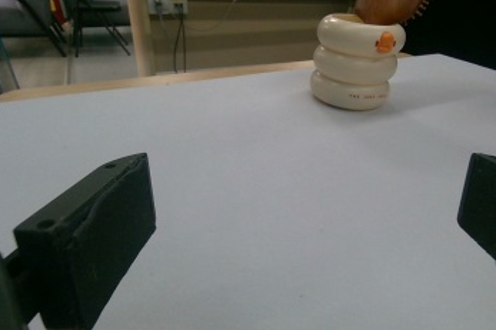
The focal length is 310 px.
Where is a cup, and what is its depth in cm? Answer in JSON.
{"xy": [356, 60], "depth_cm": 35.3}
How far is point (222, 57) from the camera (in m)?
1.657
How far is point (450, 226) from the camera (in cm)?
22.5
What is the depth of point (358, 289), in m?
0.176
